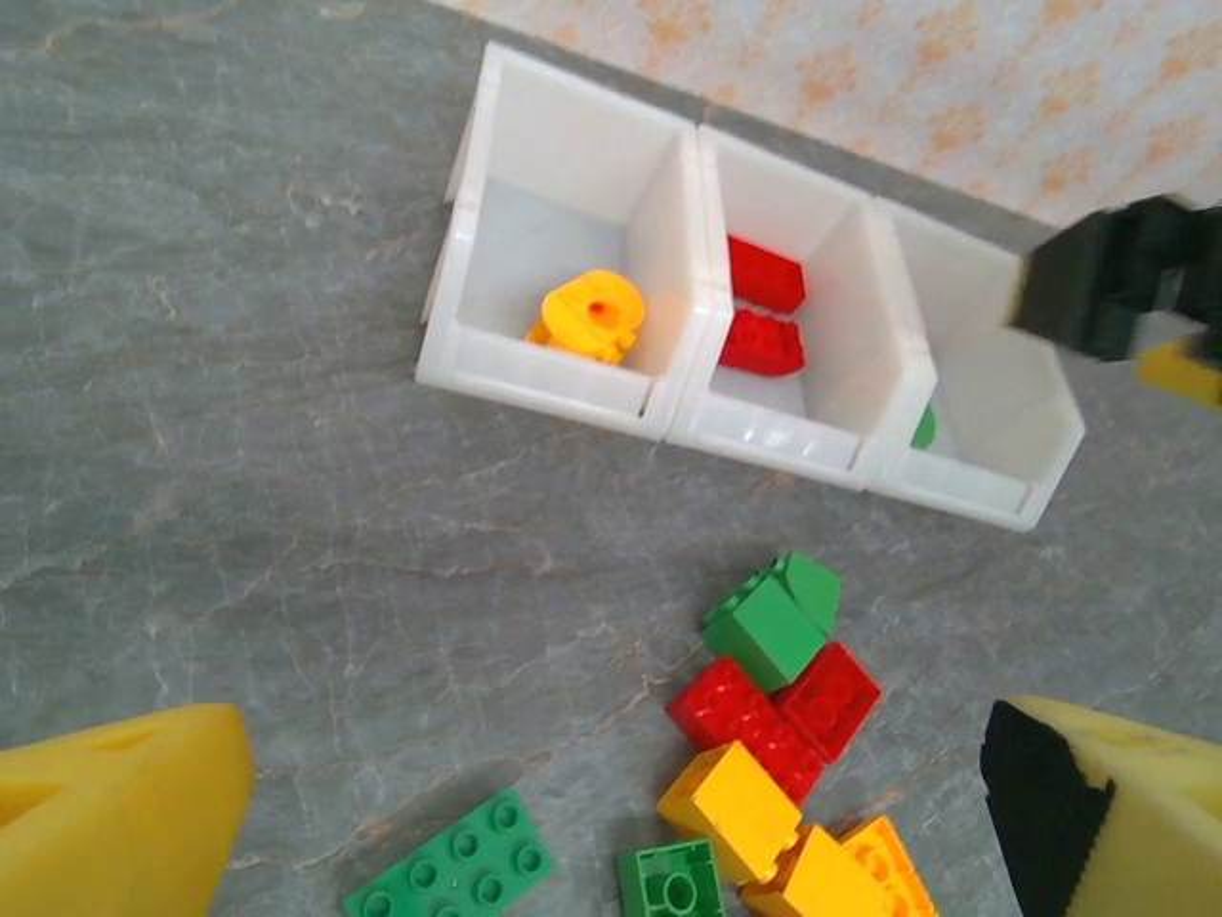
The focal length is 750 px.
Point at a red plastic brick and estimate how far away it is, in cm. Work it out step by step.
Location: (833, 696)
Edges: (804, 673), (858, 727)
Span in the image = sqrt((858 - 804)^2 + (727 - 673)^2) = 76 px
Physical span ≈ 3.3 cm
Depth = focal length * physical span / span in the image = 750 * 3.3 / 76 = 32.6 cm
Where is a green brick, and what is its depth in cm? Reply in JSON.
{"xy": [663, 879], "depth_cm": 27.2}
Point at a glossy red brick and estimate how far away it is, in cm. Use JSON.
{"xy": [760, 342], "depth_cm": 43.6}
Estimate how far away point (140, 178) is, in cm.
35.2
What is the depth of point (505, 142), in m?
0.418
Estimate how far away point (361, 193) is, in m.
0.401
